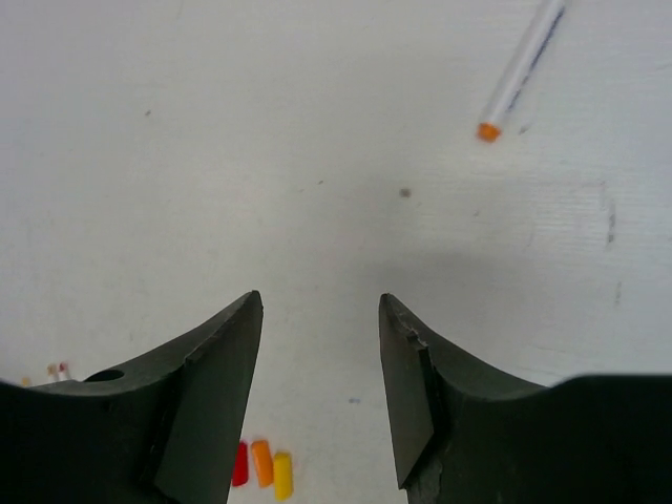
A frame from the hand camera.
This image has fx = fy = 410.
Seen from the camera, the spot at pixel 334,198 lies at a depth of 0.27 m.
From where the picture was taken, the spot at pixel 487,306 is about 0.24 m away.
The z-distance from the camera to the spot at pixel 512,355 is 0.24 m.
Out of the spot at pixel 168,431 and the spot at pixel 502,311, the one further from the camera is the spot at pixel 502,311.
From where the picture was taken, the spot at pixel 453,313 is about 0.25 m away.
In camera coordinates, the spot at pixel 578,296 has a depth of 0.22 m.
